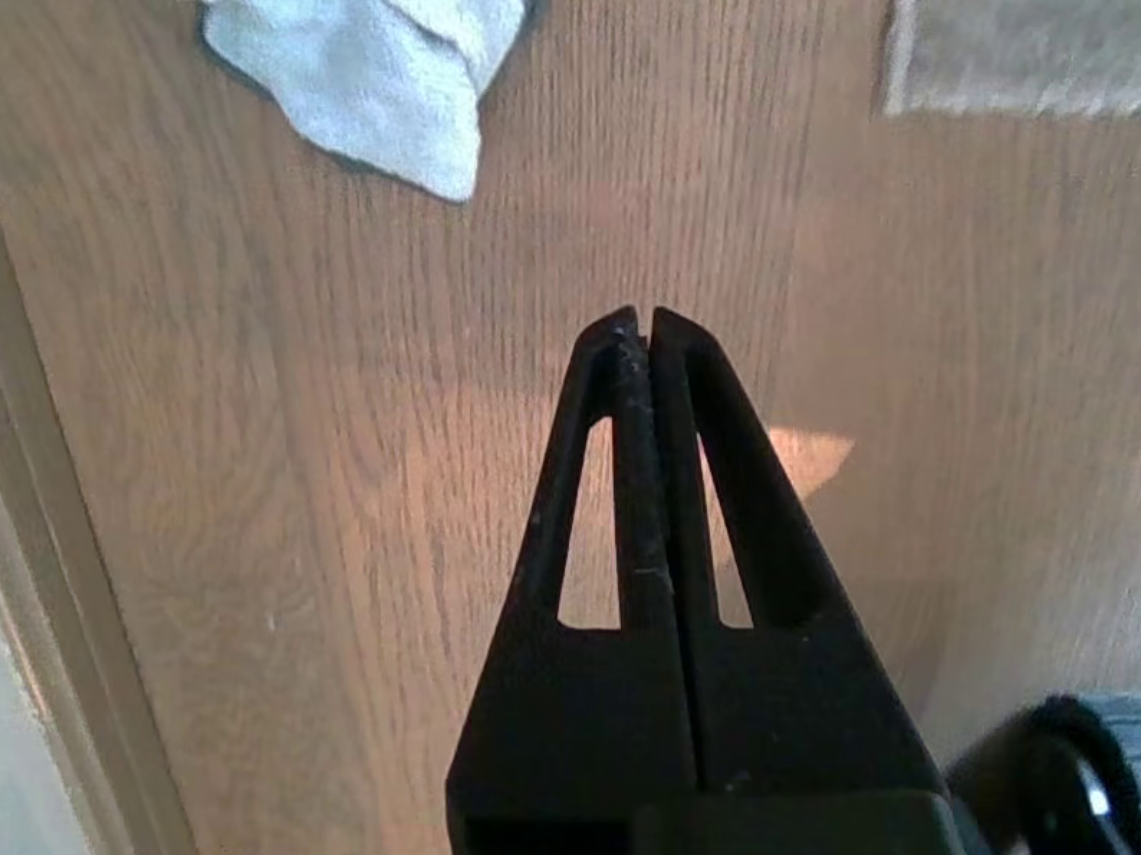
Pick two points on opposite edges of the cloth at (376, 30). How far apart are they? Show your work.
Actual span ≈ 13.2 cm
Endpoints: (201, 30), (520, 30)
Apparent span = 520 − 201 = 319 px
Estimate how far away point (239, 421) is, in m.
0.488
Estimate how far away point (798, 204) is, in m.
0.434
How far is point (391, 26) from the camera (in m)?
0.333
